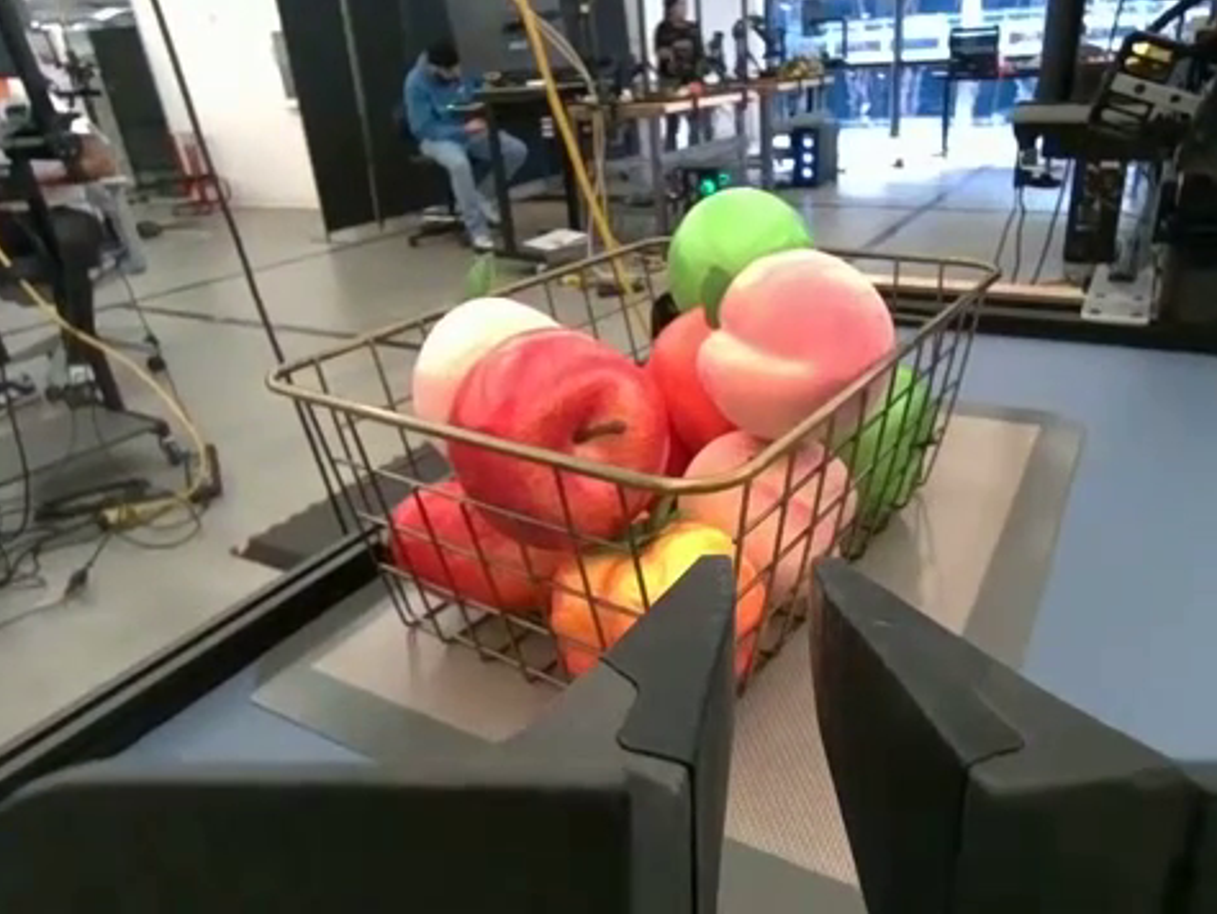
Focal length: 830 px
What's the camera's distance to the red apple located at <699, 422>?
about 366 mm
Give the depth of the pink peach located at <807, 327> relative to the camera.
about 311 mm
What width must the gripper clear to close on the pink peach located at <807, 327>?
about 74 mm
